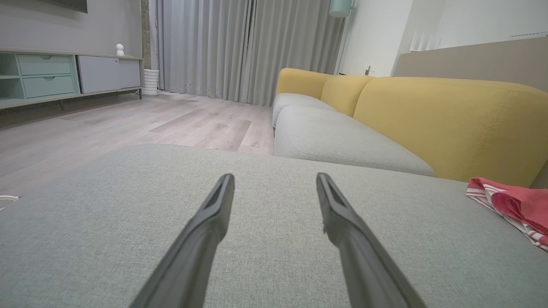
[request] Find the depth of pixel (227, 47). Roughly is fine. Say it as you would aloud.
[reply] three hundred forty-one centimetres
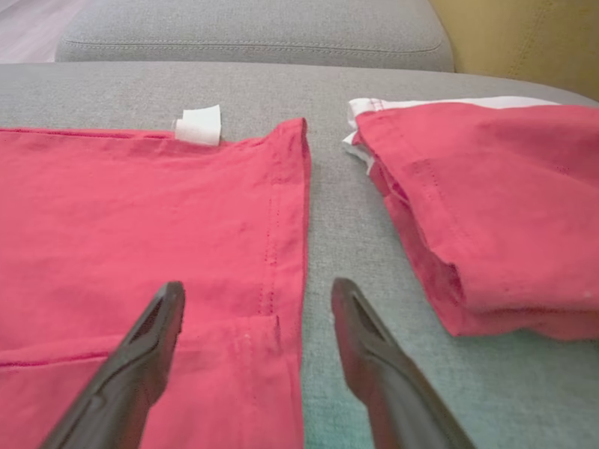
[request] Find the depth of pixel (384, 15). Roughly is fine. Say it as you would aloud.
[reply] fifty-one centimetres
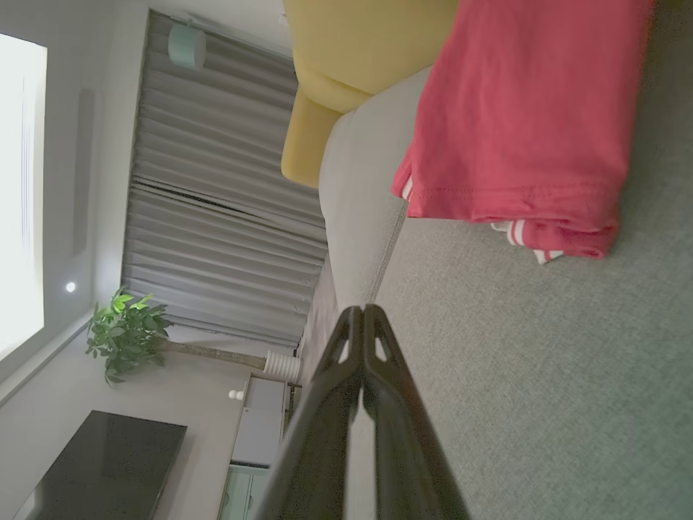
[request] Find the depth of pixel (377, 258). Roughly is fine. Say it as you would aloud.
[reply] sixty-three centimetres
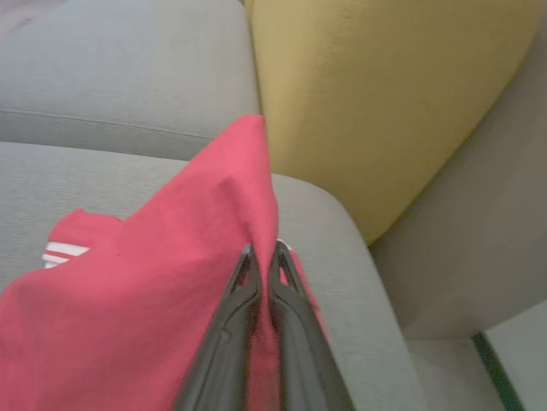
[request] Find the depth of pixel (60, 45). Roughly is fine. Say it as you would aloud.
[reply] fifty-four centimetres
